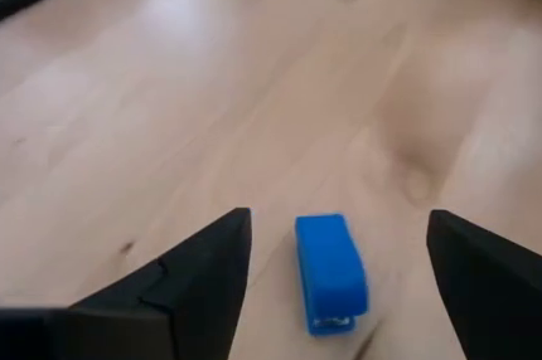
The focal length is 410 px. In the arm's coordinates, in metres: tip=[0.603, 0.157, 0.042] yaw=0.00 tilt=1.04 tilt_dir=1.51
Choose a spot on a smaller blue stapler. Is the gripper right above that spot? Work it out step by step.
Smaller blue stapler: at (330, 266)
Where the gripper would land: (331, 266)
Error right in the image: about 0.000 m
Error up in the image: about 0.000 m
Image right, in the arm's axes = (cos(yaw), sin(yaw)) = (cos(0.00), sin(0.00)) = (1.000, 0.000)
Image up, in the arm's axes = (-sin(yaw), cos(yaw)) = (0.000, 1.000)
Move = error right * image right + error up * image up = 0.000 * (1.000, 0.000) + 0.000 * (0.000, 1.000) = (0.000, 0.000) m
Goal = tip + move = (0.603, 0.157) + (0.000, 0.000) = (0.603, 0.157) m
Length of the move = sqrt(0.000^2 + 0.000^2) = 0.000 m
Lined up (within 0.02 m)? 0.000 < 0.02, so yes
